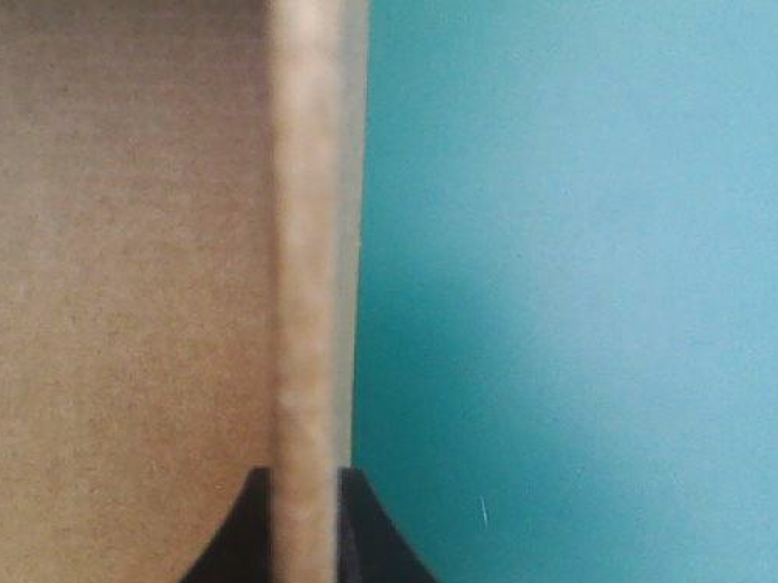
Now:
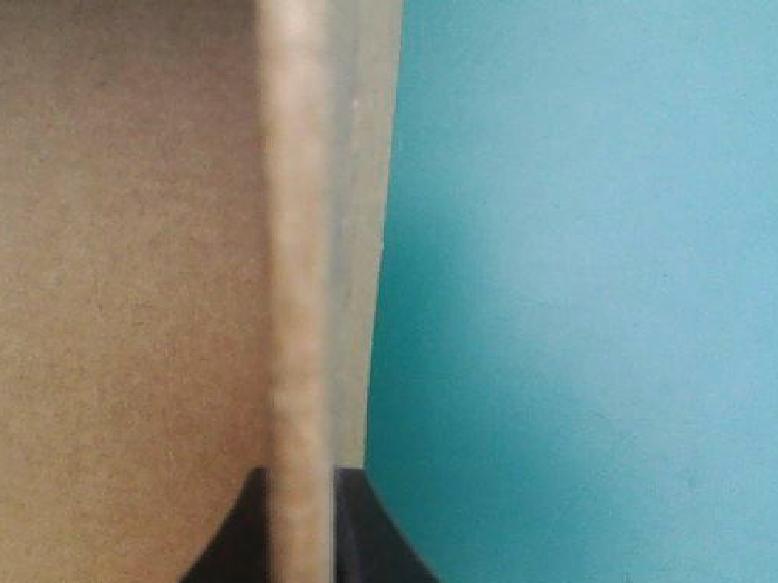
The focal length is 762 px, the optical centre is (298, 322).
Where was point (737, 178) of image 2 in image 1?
[570, 174]
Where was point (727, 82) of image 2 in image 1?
[564, 97]
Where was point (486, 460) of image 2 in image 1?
[372, 406]
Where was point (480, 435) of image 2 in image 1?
[367, 386]
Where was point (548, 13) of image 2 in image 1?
[426, 43]
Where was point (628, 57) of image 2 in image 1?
[488, 78]
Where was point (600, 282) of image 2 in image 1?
[463, 259]
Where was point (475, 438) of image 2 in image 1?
[364, 388]
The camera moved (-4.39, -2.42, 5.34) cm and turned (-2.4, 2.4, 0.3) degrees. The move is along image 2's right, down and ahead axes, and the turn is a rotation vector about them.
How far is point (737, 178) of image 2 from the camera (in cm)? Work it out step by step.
Match in image 1: (570, 174)
Lens distortion: small
With the camera's turn undone = (570, 174) rotated by (2.4, -2.4, -0.3) degrees = (536, 142)
Parallax in x = 536 - 737 = -201 px
Pixels from centre = 536 - 298 = 238 px
Depth = (focal length × move right - pixels from centre × move ahead) / parallax = (762 × (-4.39) - 238 × 5.34) / (-201) = (-3345.18 - 1270.92) / (-201) = -4616.1 / (-201) = 23.0 cm
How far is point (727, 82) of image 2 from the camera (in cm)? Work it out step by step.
Match in image 1: (564, 97)
Lens distortion: small
With the camera's turn undone = (564, 97) rotated by (2.4, -2.4, -0.3) degrees = (531, 64)
Parallax in x = 531 - 727 = -196 px
Pixels from centre = 531 - 298 = 233 px
Depth = (focal length × move right - pixels from centre × move ahead) / parallax = (762 × (-4.39) - 233 × 5.34) / (-196) = (-3345.18 - 1244.22) / (-196) = -4589.4 / (-196) = 23.4 cm
